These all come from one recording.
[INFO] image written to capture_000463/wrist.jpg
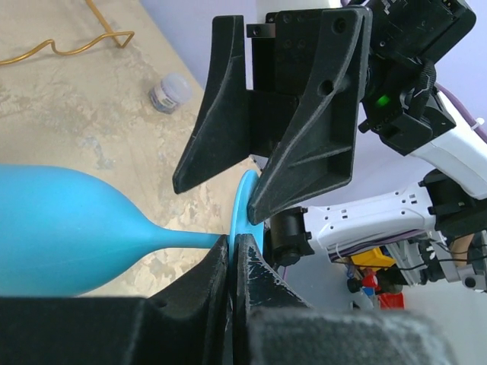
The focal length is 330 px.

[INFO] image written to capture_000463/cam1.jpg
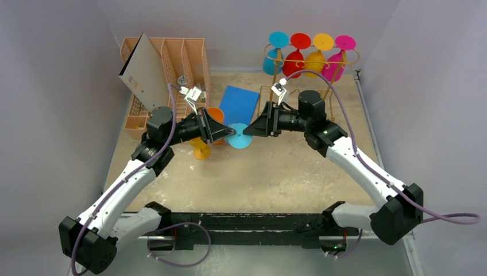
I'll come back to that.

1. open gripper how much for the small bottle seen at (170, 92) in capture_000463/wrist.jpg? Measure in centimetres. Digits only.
5
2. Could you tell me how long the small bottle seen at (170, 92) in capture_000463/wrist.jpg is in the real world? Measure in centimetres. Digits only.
8
